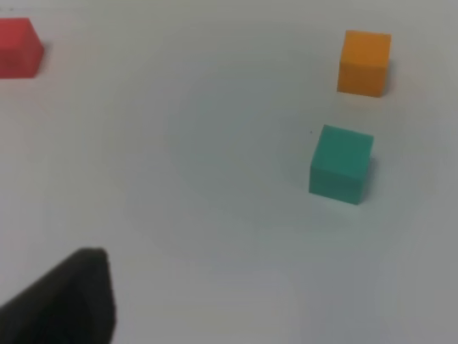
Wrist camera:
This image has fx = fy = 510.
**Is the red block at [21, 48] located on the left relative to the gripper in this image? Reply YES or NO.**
YES

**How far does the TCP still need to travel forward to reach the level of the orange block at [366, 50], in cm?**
34.4

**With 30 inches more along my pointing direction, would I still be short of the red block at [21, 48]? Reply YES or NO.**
NO

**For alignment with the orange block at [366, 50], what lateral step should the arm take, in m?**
right 0.081

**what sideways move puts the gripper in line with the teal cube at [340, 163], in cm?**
right 4.9

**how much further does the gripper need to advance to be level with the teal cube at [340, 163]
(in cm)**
24.5

